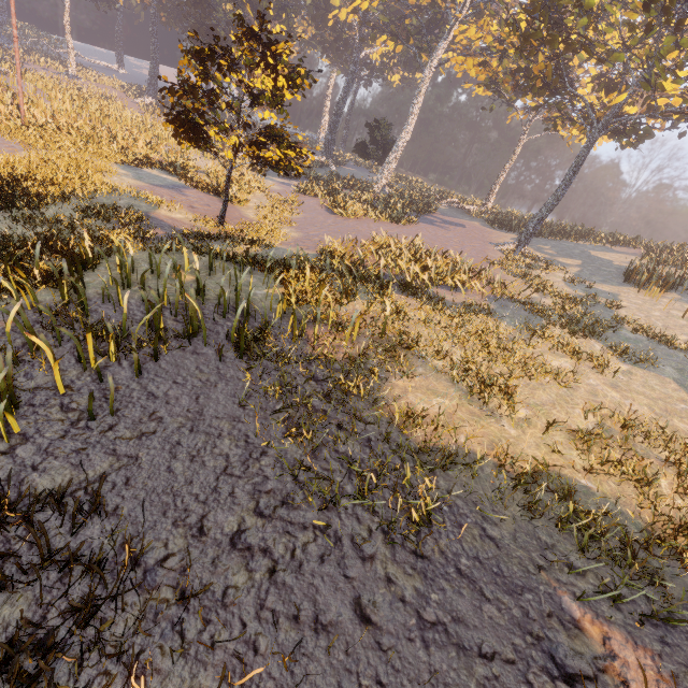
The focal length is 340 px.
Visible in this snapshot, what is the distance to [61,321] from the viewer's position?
21.9 ft

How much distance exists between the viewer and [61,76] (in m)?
45.5

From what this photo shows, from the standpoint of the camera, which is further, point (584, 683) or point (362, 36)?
point (362, 36)

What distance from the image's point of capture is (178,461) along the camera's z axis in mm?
4578

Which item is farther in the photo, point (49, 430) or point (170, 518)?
point (49, 430)

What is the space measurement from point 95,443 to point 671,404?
38.5 feet

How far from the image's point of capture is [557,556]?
4.39 metres

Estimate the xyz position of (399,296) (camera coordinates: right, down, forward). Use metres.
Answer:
(1.88, -1.63, 11.71)

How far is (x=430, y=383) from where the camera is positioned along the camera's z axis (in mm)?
7402

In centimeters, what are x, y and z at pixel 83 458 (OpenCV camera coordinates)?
(-330, 145, 435)

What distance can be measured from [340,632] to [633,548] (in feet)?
13.7

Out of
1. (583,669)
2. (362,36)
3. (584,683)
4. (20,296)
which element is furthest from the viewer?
(362,36)

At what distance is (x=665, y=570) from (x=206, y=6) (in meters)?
56.4

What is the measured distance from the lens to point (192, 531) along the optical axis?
3.85 meters

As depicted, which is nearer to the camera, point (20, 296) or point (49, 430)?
point (49, 430)

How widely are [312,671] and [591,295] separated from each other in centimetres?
1781

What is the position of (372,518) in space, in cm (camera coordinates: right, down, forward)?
(36, 223, 440)

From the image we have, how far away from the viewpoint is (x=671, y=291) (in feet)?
57.4

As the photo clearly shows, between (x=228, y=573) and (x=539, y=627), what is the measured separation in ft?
10.9

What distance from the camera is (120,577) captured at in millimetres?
3355

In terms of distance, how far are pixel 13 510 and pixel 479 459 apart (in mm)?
5898

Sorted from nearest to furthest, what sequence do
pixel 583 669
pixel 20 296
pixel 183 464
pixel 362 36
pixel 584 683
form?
1. pixel 584 683
2. pixel 583 669
3. pixel 183 464
4. pixel 20 296
5. pixel 362 36

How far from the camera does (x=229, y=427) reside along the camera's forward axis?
526 centimetres
